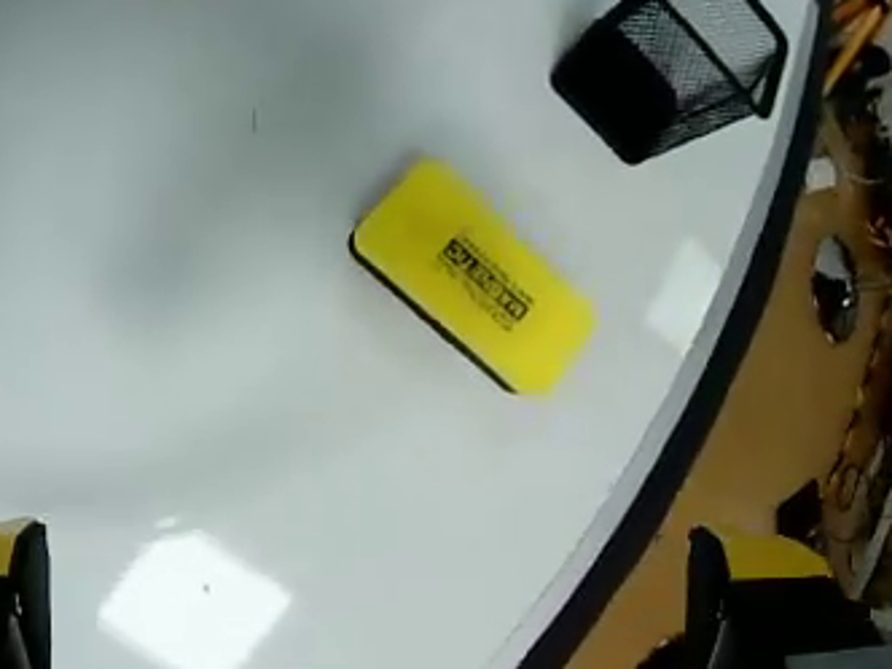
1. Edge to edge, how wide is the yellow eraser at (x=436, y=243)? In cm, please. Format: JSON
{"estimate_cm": 5.2}
